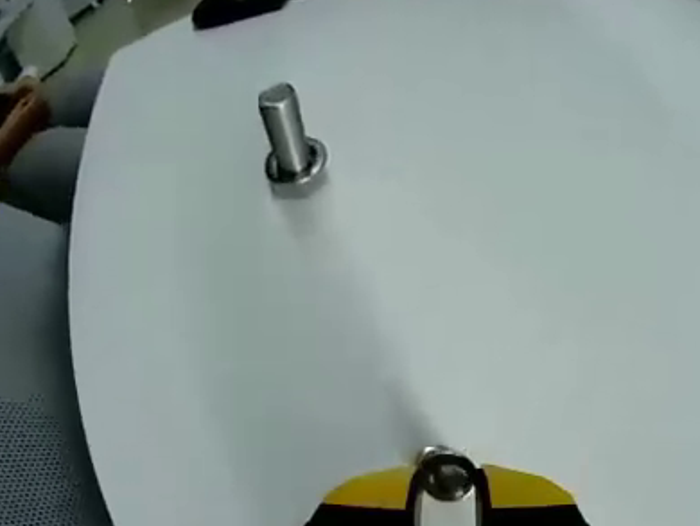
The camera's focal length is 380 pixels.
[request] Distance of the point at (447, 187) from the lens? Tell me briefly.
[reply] From the lens, the point at (447, 187) is about 8.5 in away.
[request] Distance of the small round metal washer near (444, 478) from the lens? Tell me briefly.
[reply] From the lens, the small round metal washer near (444, 478) is about 4.4 in away.
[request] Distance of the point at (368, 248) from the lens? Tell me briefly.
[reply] From the lens, the point at (368, 248) is about 8.0 in away.
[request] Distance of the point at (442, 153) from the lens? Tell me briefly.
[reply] From the lens, the point at (442, 153) is about 9.0 in away.
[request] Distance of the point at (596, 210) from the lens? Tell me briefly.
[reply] From the lens, the point at (596, 210) is about 7.9 in away.
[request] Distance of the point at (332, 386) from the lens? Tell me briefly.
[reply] From the lens, the point at (332, 386) is about 6.8 in away.
